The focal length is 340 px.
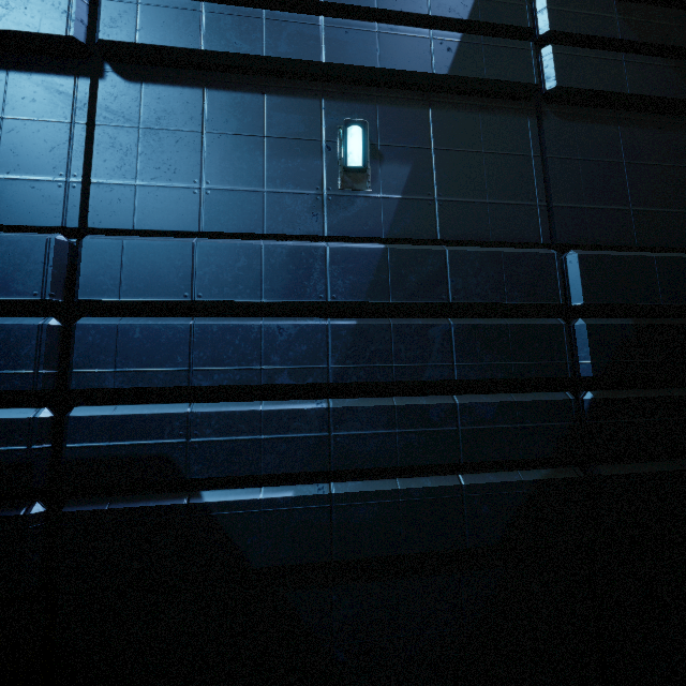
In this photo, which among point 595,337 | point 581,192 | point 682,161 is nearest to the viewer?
point 595,337

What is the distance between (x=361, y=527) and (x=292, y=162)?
4472 mm

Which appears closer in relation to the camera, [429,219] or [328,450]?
[328,450]

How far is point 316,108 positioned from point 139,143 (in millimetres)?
2270

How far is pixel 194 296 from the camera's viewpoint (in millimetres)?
3816

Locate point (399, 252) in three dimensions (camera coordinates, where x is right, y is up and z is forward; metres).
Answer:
(0.69, 1.11, 4.22)

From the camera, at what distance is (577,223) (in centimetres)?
488

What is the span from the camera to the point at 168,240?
3.88m

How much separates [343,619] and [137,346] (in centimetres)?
371

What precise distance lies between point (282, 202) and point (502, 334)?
3213 millimetres

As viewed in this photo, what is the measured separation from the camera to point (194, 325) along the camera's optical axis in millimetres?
3773

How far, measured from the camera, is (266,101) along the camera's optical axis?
4.49m

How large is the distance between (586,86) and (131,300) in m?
6.80

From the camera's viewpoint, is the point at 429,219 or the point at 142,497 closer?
the point at 142,497

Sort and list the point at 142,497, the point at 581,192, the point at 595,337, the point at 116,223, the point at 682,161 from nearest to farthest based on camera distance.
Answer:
the point at 142,497, the point at 116,223, the point at 595,337, the point at 581,192, the point at 682,161

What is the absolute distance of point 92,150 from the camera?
4.27m

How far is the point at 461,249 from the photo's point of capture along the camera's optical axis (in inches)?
172

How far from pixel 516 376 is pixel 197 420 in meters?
3.73

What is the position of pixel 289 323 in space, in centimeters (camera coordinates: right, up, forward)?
(-61, 23, 393)

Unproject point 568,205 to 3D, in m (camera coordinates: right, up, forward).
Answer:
(3.22, 1.97, 4.90)

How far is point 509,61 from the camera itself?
15.9ft

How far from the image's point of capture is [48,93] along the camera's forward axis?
13.5ft

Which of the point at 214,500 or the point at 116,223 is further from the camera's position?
the point at 116,223
